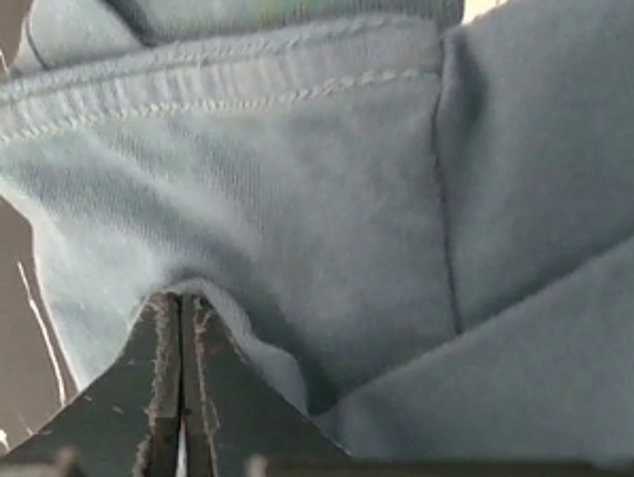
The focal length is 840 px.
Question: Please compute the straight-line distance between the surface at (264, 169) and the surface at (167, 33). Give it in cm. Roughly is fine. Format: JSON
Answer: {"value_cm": 3}

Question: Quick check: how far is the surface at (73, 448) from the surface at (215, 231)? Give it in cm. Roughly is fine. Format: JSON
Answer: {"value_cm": 6}

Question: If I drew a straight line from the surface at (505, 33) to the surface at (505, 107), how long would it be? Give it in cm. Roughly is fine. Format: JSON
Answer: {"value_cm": 1}

